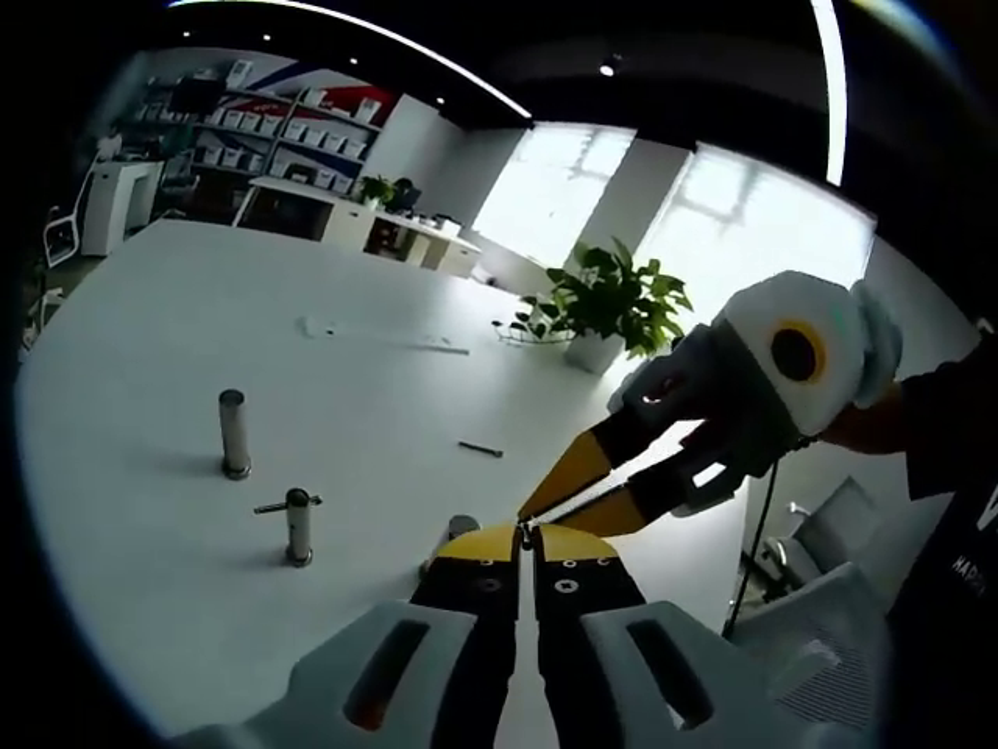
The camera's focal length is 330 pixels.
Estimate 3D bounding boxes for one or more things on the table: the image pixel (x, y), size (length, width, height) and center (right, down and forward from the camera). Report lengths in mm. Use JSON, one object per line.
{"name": "metal cylinder", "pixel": [298, 553], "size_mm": [16, 11, 64], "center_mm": [-117, 90, 148]}

